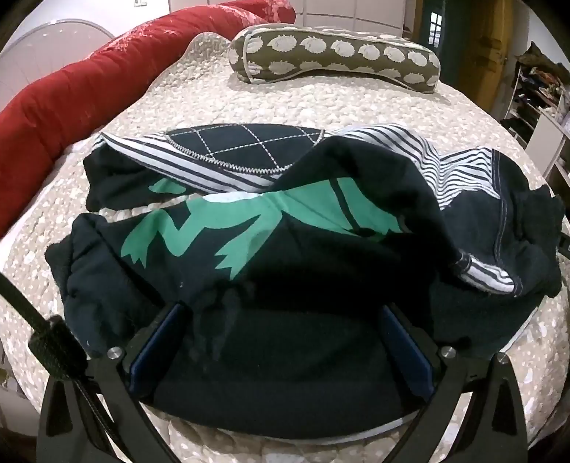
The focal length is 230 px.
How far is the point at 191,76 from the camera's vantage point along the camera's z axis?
382 millimetres

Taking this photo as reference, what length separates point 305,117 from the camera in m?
0.22

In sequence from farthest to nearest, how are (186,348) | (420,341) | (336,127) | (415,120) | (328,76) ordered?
1. (328,76)
2. (415,120)
3. (336,127)
4. (186,348)
5. (420,341)

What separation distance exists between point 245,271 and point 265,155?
0.07 metres

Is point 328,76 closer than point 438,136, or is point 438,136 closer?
point 438,136

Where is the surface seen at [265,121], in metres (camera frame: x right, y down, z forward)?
(-0.020, -0.116, 0.217)

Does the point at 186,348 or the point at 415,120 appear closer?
the point at 186,348

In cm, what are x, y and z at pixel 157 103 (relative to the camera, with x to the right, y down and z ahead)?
(-22.4, -22.9, 30.6)

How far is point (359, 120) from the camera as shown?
21.6 centimetres

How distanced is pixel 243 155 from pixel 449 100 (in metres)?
0.48

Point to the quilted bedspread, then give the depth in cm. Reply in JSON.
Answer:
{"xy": [283, 101], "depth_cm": 25.3}

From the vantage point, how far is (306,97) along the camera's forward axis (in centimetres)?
26.0

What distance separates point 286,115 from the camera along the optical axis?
8.82 inches

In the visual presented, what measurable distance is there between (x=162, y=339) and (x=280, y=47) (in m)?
0.39

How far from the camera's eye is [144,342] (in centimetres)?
6.4

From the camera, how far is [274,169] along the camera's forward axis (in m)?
0.13

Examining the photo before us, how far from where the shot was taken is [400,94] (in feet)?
0.96

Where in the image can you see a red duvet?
[63,101]

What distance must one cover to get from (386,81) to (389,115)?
188 millimetres
